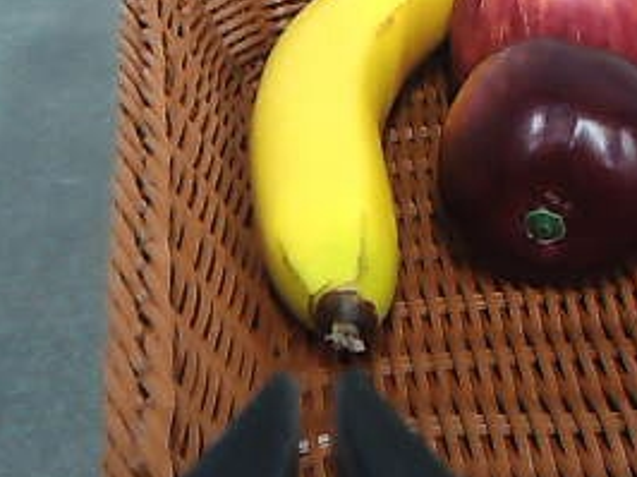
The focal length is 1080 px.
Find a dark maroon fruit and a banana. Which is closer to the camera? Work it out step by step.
Dark maroon fruit: at (556, 152), depth ~ 27.0 cm
Banana: at (338, 68), depth ~ 32.0 cm
Comparison: 27.0 < 32.0
Closer: dark maroon fruit
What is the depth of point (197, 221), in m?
0.262
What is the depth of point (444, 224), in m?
0.321
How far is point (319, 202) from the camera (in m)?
0.270
